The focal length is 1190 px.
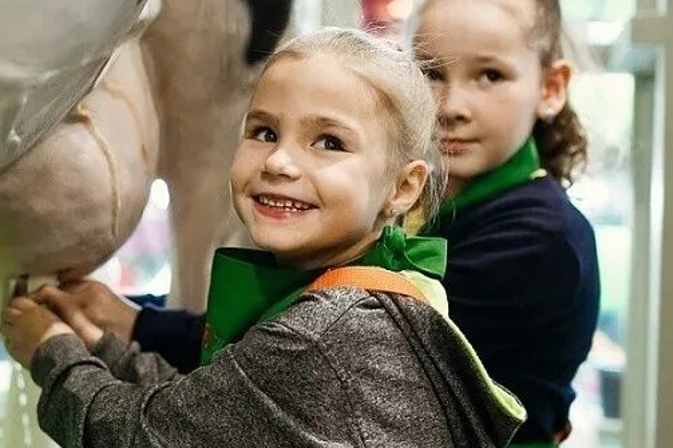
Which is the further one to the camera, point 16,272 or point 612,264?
point 612,264

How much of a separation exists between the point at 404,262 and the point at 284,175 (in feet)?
0.33

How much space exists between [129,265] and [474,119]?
1.20 m

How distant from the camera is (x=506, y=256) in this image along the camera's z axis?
0.91m

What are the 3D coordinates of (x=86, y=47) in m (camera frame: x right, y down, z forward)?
(-0.11, -0.08, 0.52)

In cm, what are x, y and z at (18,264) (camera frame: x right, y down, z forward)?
(-21, 3, 78)

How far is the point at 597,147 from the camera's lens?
118cm

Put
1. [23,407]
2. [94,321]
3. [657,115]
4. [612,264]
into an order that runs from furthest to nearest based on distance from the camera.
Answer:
[612,264], [657,115], [23,407], [94,321]

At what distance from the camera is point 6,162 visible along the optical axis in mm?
577

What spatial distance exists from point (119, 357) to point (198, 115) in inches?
8.2

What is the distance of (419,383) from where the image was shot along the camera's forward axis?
0.71 m

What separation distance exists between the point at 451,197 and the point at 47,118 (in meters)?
0.47

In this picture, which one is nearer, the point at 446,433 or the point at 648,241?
the point at 446,433

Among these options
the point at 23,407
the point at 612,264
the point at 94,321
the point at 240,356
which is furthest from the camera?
the point at 612,264

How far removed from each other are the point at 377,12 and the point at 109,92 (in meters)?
1.12

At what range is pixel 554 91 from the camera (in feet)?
3.37

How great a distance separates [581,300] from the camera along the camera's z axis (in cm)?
96

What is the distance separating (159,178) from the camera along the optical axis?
975 mm

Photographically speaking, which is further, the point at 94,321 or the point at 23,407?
the point at 23,407

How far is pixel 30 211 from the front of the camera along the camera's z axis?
2.35 feet

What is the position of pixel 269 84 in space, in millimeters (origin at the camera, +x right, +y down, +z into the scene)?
(-41, -86, 730)

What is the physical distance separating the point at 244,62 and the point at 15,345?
0.86 ft

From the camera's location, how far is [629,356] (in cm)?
183
